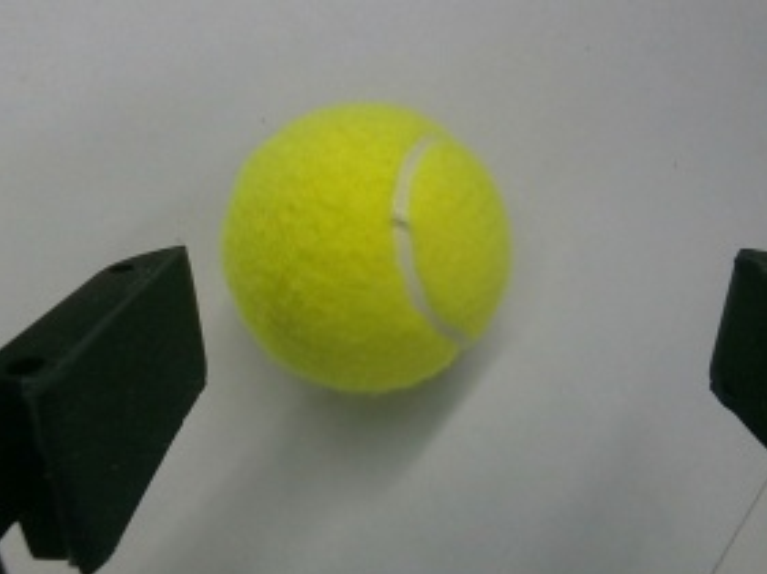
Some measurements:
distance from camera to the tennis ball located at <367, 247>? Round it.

11 cm from the camera.

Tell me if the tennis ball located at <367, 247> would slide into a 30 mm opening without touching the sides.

No.

